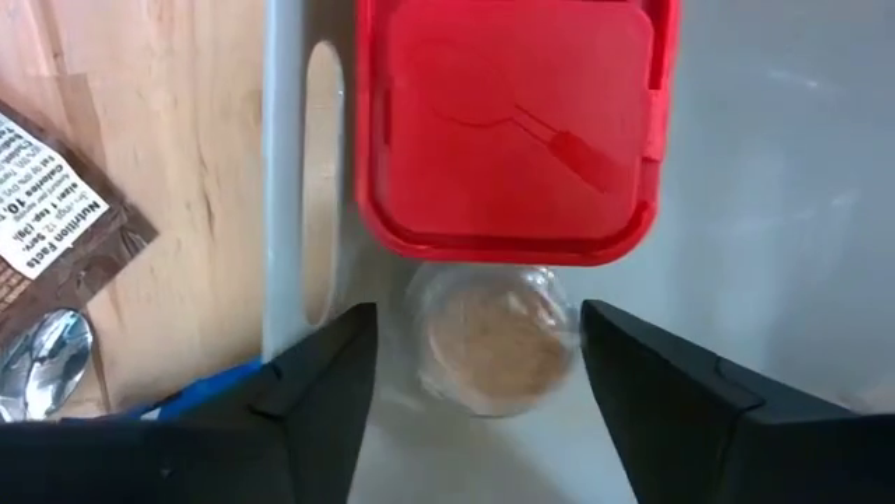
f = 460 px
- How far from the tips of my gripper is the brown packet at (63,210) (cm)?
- Approximately 15.5 centimeters.
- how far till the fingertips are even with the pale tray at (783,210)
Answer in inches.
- 1.9 inches forward.
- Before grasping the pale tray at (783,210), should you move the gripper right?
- Yes.
